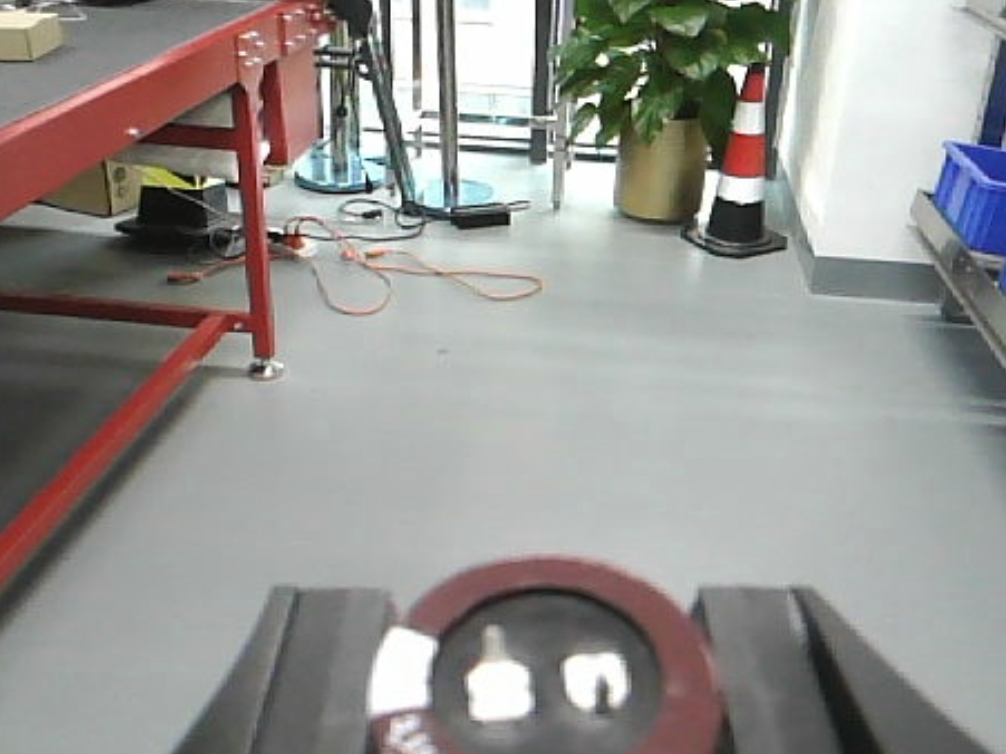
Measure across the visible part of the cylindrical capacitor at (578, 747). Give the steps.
Real span: about 2.9 cm
Opposite edges: (369, 747), (721, 747)
Span in pixels = 721 - 369 = 352 px
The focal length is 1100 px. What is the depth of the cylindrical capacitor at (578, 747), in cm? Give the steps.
Distance from the camera = focal length * real span / span in pixels = 1100 * 2.9 / 352 = 9.1 cm
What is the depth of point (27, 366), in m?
2.377
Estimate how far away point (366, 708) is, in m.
0.095
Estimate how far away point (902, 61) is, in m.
2.635
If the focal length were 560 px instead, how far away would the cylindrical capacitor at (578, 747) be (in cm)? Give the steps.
Distance from the camera = focal length * real span / span in pixels = 560 * 2.9 / 352 = 4.6 cm
